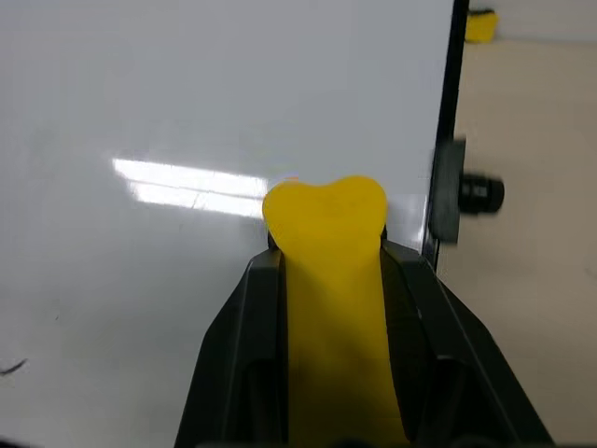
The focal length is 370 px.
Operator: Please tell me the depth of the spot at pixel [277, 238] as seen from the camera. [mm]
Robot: 94
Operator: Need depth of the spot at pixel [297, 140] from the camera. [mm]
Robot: 121
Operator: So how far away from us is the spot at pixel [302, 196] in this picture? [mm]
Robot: 99
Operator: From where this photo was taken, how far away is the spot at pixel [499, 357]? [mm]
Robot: 63
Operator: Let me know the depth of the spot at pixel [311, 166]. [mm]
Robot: 119
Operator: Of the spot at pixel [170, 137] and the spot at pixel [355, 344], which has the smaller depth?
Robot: spot at pixel [355, 344]
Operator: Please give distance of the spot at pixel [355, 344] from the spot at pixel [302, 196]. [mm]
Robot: 40
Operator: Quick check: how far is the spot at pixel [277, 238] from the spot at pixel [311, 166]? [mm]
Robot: 35
